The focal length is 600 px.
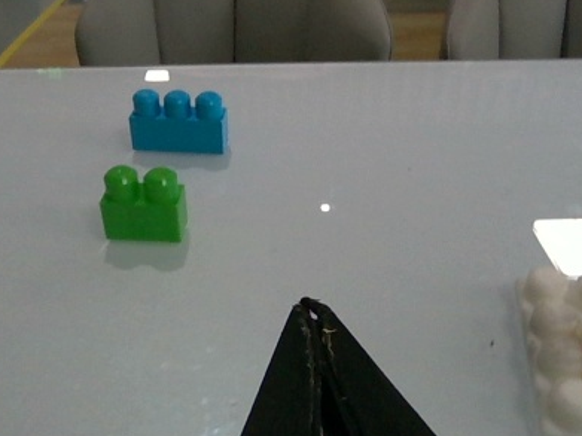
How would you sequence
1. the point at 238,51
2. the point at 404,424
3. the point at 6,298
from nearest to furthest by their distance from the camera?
the point at 404,424
the point at 6,298
the point at 238,51

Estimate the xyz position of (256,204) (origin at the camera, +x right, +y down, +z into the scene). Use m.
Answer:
(-0.032, -0.012, 0.540)

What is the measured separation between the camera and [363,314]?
0.437 m

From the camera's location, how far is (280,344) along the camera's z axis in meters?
0.089

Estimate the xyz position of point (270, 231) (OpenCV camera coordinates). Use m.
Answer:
(-0.018, 0.011, 0.509)

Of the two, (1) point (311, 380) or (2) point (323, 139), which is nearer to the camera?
(1) point (311, 380)

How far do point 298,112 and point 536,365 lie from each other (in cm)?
39.3

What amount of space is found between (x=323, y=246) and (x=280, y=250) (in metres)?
0.036

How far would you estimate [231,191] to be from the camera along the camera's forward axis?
0.557 metres

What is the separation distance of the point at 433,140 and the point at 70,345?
0.426 metres

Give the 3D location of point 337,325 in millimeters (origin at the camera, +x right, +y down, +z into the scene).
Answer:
(7, 17, 95)

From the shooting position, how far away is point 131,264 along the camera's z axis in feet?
1.541

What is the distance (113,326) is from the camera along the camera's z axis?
41.8 cm

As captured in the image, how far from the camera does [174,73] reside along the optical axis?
0.786 metres

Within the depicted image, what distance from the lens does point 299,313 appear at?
9.7 cm

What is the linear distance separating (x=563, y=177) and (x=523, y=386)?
0.276 m

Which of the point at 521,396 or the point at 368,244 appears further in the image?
the point at 368,244

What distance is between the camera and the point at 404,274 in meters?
0.473

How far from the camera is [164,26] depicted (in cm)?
93.5

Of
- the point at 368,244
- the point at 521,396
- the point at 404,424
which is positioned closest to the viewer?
the point at 404,424

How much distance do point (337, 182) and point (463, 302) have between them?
17.8cm

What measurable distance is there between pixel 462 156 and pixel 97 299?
387 mm

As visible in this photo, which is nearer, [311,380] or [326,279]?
[311,380]
